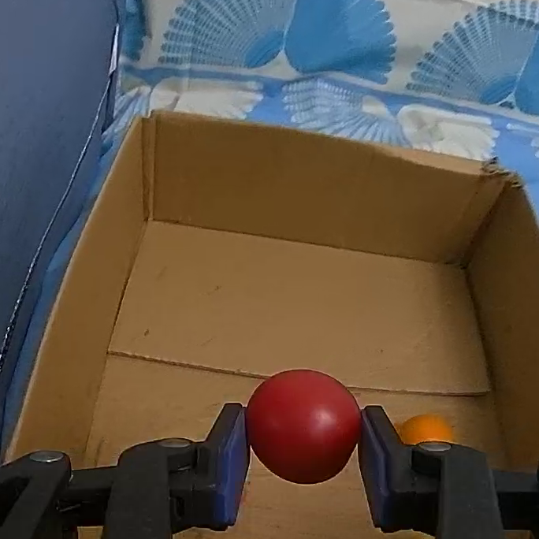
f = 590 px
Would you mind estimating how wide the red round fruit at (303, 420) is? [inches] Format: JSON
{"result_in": 1.1}
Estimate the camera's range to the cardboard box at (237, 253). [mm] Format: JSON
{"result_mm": 449}
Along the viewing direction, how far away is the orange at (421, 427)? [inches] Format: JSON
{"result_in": 13.1}
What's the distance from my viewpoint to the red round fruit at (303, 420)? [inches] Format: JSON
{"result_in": 5.4}
